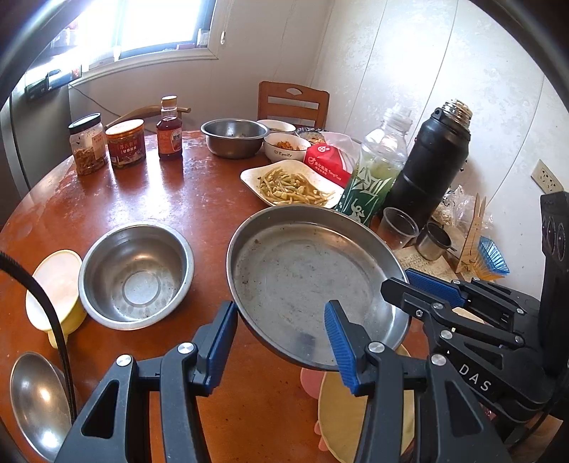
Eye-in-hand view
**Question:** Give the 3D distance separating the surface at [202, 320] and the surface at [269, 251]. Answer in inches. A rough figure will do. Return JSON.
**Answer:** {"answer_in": 5}

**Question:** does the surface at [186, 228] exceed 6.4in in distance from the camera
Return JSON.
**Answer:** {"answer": true}

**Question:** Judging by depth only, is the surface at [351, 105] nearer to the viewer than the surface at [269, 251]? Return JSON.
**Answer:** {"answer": false}

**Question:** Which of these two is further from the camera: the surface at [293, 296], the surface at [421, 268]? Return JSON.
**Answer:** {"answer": "surface at [421, 268]"}

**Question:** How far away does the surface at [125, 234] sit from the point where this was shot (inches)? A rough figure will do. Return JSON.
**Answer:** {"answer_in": 9}

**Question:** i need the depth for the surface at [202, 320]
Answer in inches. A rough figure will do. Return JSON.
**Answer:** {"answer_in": 9}

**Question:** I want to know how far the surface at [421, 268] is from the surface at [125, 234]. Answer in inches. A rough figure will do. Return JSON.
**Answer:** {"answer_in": 19}

